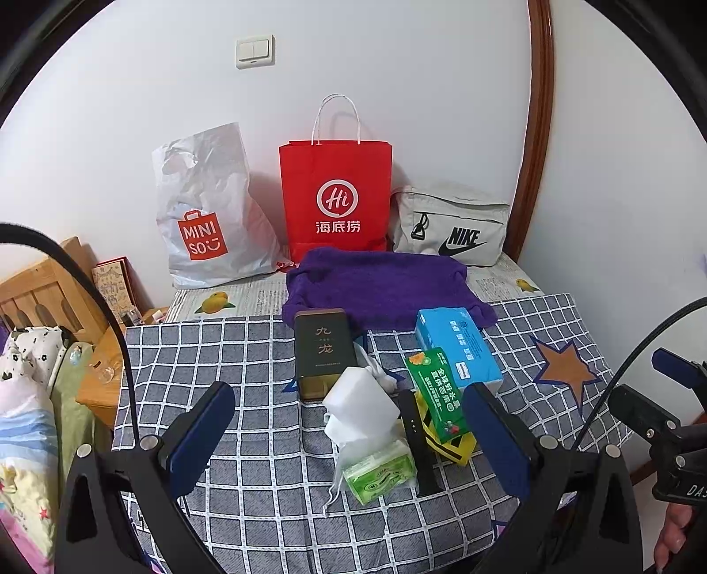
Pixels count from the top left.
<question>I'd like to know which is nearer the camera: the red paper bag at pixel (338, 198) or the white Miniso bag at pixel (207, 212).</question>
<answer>The white Miniso bag.</answer>
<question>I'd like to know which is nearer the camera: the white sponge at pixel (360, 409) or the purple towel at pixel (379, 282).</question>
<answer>The white sponge.</answer>
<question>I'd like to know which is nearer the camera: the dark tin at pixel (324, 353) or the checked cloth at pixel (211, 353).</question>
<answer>The dark tin.</answer>
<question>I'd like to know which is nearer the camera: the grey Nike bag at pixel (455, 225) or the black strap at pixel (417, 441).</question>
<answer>The black strap.</answer>
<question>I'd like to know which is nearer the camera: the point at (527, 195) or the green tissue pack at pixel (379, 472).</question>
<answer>The green tissue pack at pixel (379, 472).</answer>
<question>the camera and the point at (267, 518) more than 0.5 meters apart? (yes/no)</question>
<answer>No.</answer>
